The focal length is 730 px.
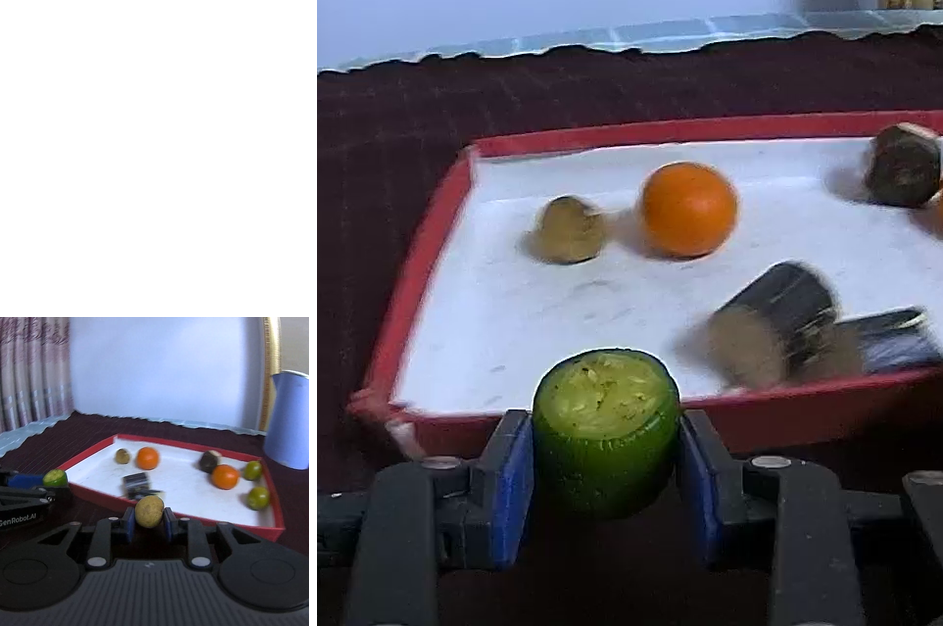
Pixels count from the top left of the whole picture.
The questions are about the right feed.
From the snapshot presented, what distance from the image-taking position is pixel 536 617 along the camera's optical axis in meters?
0.185

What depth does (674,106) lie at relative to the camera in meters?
0.468

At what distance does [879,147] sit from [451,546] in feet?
0.950

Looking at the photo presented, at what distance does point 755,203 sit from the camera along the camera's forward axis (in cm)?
35.4

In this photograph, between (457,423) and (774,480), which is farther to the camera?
(457,423)

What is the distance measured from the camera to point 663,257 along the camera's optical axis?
0.320m

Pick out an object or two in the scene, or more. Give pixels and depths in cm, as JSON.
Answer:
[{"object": "red tray", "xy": [406, 324], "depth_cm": 24.6}, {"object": "green citrus", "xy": [606, 444], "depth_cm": 14.1}]

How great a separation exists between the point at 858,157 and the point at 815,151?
24 mm

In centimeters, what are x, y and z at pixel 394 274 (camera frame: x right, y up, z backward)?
(-10.7, 1.7, -32.3)

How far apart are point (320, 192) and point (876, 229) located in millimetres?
305

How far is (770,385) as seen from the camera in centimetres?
23.9

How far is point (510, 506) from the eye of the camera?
0.374 feet

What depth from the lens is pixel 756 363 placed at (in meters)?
0.240

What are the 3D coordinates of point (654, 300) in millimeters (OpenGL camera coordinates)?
(10, 5, -297)

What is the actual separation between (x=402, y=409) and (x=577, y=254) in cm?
12.1

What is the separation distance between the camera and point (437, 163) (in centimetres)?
41.9

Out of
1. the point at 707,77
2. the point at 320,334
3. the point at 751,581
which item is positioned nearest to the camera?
the point at 751,581

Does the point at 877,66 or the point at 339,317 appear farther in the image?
the point at 877,66
